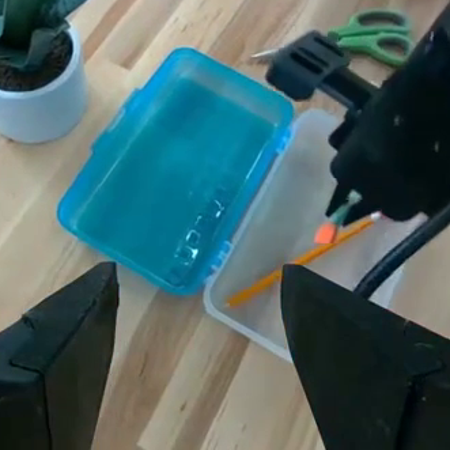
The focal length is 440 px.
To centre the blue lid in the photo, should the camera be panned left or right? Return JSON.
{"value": "left"}
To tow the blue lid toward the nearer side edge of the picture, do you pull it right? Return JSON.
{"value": "no"}
